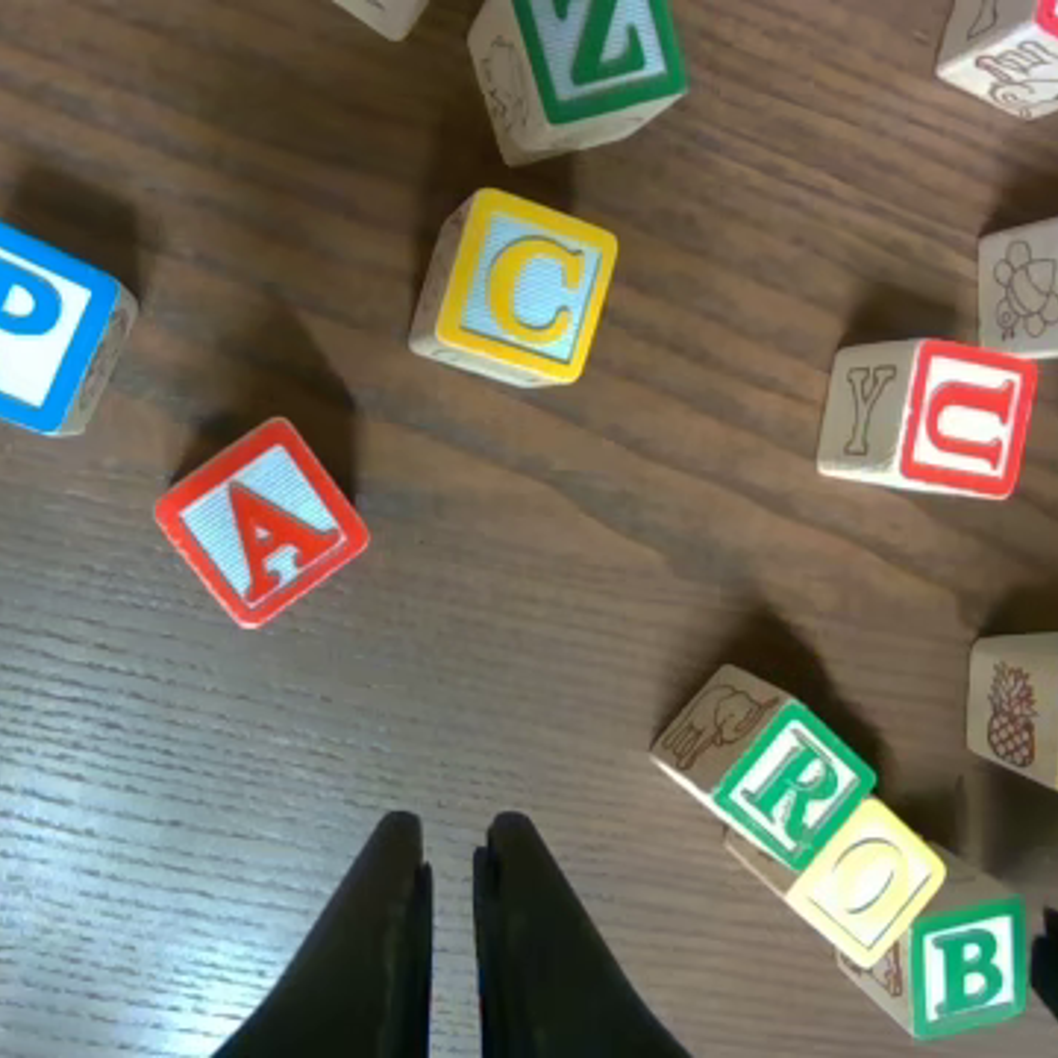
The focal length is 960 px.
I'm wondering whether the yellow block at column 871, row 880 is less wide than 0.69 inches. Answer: No
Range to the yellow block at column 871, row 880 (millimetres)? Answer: Roughly 208 millimetres.
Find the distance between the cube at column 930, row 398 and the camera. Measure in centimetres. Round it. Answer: Its depth is about 20 centimetres.
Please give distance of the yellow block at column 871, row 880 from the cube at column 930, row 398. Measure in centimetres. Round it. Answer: Around 10 centimetres, point to point.
